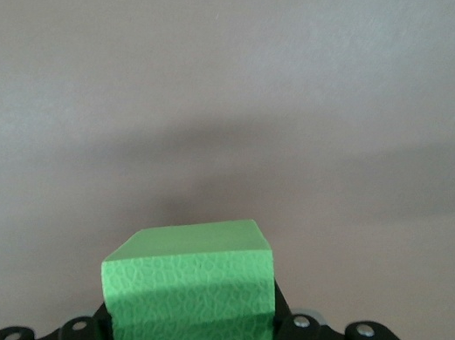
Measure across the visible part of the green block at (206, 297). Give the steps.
True size ≈ 5.7 cm
Edge pixels: (105, 302), (273, 294)
Size in the image = √((273 - 105)² + (302 - 294)²) = 168 px
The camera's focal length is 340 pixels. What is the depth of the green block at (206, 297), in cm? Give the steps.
Distance = focal length × true size / size in the image = 340 × 5.7 / 168 = 11.5 cm
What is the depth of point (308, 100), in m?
0.307
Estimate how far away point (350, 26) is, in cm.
28.8
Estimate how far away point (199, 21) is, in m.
0.308
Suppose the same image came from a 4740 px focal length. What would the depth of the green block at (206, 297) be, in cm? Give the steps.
Distance = focal length × true size / size in the image = 4740 × 5.7 / 168 = 160.8 cm
